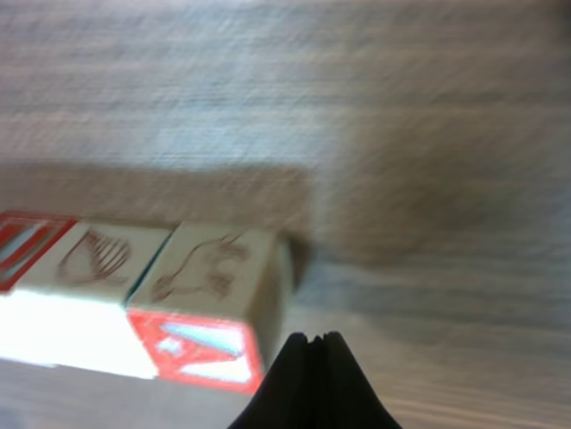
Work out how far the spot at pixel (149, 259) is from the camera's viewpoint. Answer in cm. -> 9.9 cm.
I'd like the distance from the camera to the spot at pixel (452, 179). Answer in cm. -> 8.0 cm.
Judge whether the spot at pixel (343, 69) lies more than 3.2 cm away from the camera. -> Yes.
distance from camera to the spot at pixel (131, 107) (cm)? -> 9.0 cm.
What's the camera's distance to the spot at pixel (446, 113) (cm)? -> 7.2 cm.
